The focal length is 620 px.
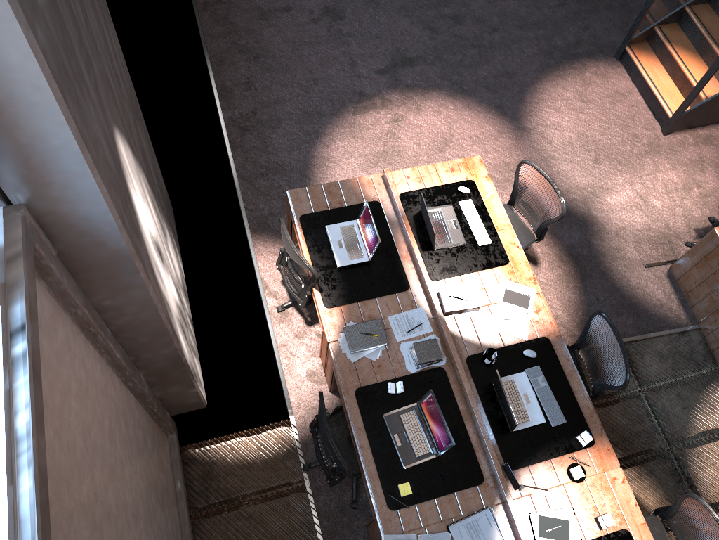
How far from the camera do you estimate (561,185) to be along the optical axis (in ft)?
20.7

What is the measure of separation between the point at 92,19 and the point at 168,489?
300cm

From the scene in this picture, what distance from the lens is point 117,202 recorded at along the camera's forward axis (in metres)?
2.50

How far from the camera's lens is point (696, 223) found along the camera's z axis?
6.24m

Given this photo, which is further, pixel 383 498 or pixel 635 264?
pixel 635 264

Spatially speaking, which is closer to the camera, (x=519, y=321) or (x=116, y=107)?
(x=116, y=107)

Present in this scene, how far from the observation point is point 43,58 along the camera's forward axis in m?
1.73

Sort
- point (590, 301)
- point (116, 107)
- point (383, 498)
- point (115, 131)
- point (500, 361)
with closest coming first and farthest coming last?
1. point (115, 131)
2. point (116, 107)
3. point (383, 498)
4. point (500, 361)
5. point (590, 301)

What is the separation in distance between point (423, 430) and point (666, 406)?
2433 mm

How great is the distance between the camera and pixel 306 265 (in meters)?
4.49

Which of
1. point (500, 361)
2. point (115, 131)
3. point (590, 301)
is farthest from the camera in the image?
point (590, 301)

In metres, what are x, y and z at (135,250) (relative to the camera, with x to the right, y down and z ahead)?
(-0.98, -0.08, 2.73)

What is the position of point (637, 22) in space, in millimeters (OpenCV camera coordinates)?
(3031, -2694, 6796)

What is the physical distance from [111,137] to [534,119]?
5073 mm

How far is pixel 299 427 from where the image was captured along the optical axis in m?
4.97

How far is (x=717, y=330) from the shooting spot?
18.0 feet

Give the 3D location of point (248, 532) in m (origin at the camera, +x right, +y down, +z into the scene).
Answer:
(-0.82, 1.93, 4.59)

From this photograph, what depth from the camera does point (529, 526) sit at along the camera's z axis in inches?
161

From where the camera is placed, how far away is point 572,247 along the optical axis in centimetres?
599

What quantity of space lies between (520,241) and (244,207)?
2.54 metres

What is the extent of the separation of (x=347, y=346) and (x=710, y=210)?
4238 millimetres

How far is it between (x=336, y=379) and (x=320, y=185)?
1.64m

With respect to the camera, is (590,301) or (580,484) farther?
(590,301)
